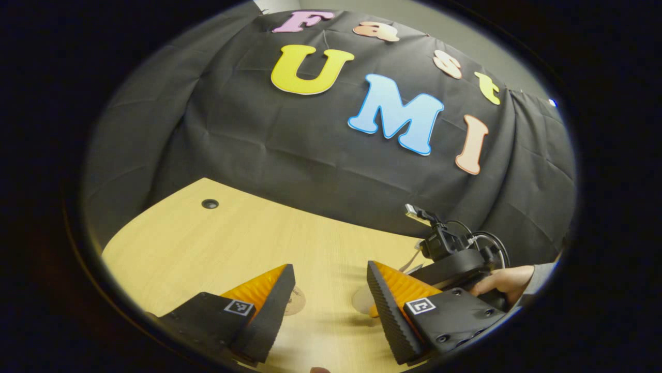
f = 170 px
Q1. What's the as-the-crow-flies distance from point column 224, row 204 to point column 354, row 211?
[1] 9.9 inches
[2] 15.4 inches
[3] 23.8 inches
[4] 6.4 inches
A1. [3]

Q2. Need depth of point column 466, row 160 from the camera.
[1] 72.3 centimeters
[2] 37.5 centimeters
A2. [1]

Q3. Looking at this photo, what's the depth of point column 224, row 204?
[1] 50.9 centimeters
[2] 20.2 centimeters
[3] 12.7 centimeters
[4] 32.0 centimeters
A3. [1]

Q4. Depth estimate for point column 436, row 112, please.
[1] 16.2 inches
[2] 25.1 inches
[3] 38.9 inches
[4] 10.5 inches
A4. [2]

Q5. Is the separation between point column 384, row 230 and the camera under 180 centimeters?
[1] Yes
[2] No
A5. [1]

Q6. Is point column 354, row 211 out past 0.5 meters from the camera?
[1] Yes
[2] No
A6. [1]

